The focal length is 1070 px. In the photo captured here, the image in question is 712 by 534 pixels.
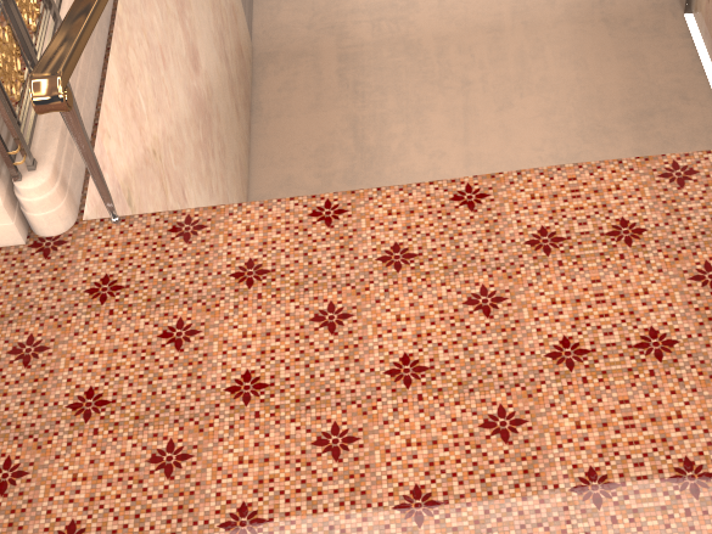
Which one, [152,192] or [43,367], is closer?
[43,367]

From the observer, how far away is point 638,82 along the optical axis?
9141 mm

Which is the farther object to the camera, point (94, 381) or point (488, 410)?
point (94, 381)

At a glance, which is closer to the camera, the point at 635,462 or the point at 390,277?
the point at 635,462

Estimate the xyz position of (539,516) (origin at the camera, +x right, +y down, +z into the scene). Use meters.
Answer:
(0.58, 0.78, 3.30)

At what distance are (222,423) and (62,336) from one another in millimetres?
778

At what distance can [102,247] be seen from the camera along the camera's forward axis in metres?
4.34

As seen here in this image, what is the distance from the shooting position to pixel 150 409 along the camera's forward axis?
3774 mm

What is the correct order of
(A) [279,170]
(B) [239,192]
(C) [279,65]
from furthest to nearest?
(C) [279,65] > (A) [279,170] > (B) [239,192]

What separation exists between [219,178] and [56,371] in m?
3.82

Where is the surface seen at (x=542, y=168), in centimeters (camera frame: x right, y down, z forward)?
(75, -40, 434)

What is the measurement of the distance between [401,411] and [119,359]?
107cm

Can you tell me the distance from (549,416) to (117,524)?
57.8 inches

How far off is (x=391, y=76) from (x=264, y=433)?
6378mm

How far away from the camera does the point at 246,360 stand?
3.87 m

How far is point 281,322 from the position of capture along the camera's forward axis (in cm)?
396

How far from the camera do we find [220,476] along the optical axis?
3.55 m

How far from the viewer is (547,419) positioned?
354cm

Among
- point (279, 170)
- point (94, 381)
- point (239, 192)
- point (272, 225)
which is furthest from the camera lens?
point (279, 170)

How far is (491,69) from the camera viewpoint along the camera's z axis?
31.1ft

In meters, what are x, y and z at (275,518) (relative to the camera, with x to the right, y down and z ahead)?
(-0.26, 0.81, 3.42)

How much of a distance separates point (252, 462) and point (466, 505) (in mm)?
737

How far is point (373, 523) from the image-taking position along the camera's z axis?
11.0ft
